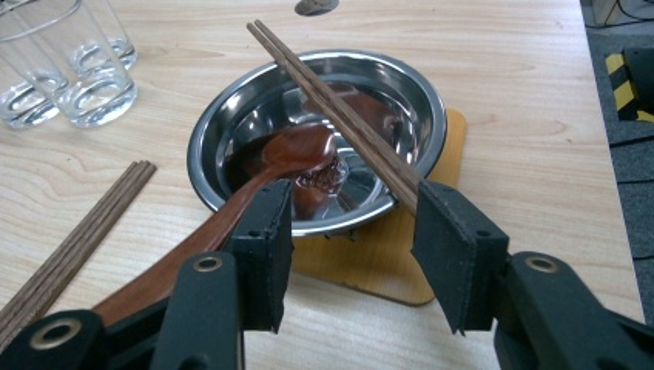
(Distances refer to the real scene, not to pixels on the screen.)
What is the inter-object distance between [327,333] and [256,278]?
0.100 meters

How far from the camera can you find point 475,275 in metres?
0.073

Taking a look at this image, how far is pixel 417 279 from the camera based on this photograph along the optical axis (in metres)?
0.165

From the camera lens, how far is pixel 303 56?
0.712 feet

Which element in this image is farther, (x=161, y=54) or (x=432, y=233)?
(x=161, y=54)

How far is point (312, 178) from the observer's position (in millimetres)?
201

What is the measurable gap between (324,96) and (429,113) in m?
0.055

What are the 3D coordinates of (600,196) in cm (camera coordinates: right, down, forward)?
(15.0, 0.6, 18.1)

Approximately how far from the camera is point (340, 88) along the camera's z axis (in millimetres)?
217

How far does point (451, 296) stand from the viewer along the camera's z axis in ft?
0.264

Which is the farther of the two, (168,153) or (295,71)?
(168,153)

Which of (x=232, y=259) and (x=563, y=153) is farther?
(x=563, y=153)

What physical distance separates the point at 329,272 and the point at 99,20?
1.072 ft

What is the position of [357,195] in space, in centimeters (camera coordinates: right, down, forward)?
(1.8, 0.6, 19.9)

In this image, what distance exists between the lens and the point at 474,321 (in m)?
0.076

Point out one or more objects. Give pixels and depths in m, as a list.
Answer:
- wooden coaster (386, 270): 0.170 m
- brown spoon (298, 151): 0.203 m
- steel bowl (431, 108): 0.171 m

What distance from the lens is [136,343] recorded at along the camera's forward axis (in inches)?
2.45

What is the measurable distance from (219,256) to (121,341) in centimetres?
2.3
